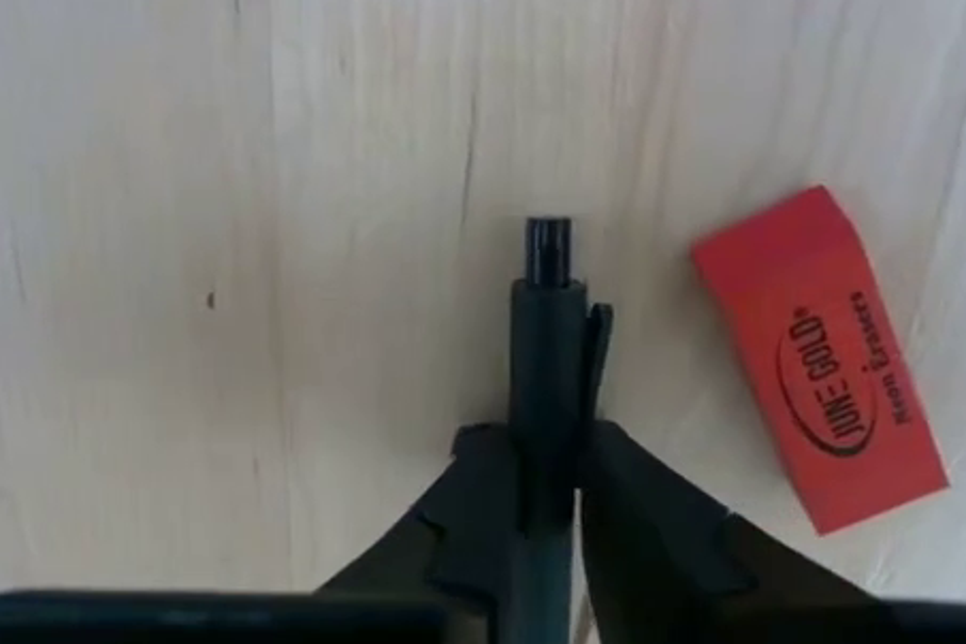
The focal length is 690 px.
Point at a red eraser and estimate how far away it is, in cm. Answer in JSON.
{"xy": [785, 271], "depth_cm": 8.4}
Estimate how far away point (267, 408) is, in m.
0.095
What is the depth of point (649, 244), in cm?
8.7
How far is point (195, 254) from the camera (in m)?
0.089
